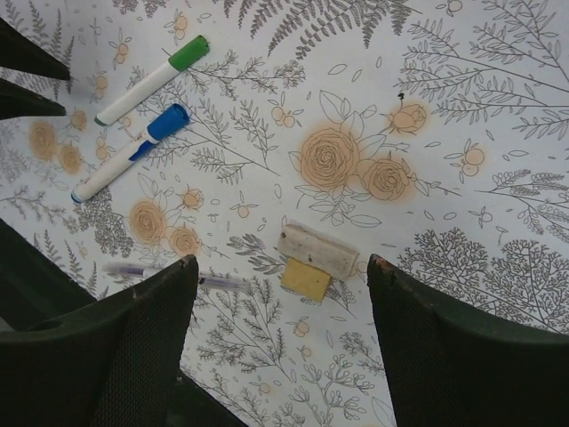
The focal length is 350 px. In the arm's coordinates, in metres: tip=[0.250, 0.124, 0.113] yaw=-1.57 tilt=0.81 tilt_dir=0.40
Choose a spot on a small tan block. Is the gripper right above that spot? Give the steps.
Small tan block: at (305, 279)
Where the gripper would land: (338, 226)
Gap right in the image ≈ -0.020 m
Gap up in the image ≈ -0.037 m
Image right, in the arm's axes = (cos(yaw), sin(yaw)) = (cos(-1.57), sin(-1.57)) = (0.001, -1.000)
Image up, in the arm's axes = (-sin(yaw), cos(yaw)) = (1.000, 0.001)
Move = gap right × image right + gap up × image up = -0.020 × (0.001, -1.000) + (-0.037) × (1.000, 0.001) = (-0.037, 0.020) m
Target = tip + move = (0.250, 0.124) + (-0.037, 0.020) = (0.213, 0.144) m
Distance to move = √((-0.037)² + 0.020²) = 0.042 m
Lined up (within 0.02 m)? 0.042 ≥ 0.02, so no
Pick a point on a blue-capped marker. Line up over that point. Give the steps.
Blue-capped marker: at (174, 117)
Where the gripper would land: (338, 226)
Gap right in the image ≈ -0.123 m
Gap up in the image ≈ 0.077 m
Image right, in the arm's axes = (cos(yaw), sin(yaw)) = (cos(-1.57), sin(-1.57)) = (0.001, -1.000)
Image up, in the arm's axes = (-sin(yaw), cos(yaw)) = (1.000, 0.001)
Move = gap right × image right + gap up × image up = -0.123 × (0.001, -1.000) + 0.077 × (1.000, 0.001) = (0.077, 0.123) m
Target = tip + move = (0.250, 0.124) + (0.077, 0.123) = (0.327, 0.247) m
Distance to move = √(0.077² + 0.123²) = 0.145 m
Already lined up (within 0.02 m)? 0.145 ≥ 0.02, so no
